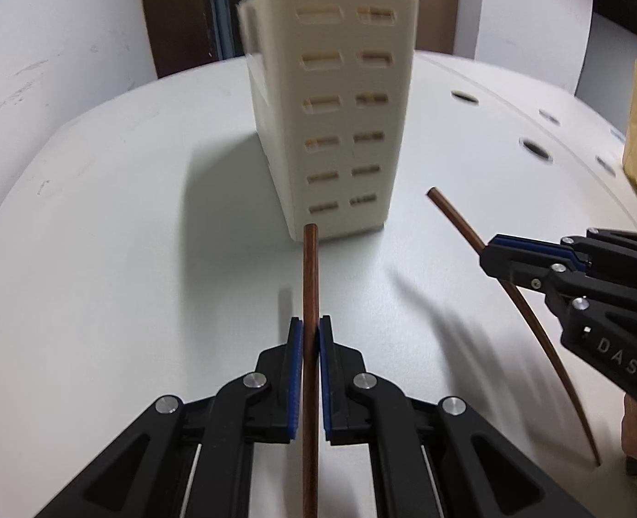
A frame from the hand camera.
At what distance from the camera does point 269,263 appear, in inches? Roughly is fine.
~8 in
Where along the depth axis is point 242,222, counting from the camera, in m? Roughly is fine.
~0.23 m
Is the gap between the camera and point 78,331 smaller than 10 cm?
no
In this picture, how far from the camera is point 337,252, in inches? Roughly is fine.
~8 in
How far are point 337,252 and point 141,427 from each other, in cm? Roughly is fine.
~16 cm
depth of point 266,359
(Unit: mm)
~93 mm
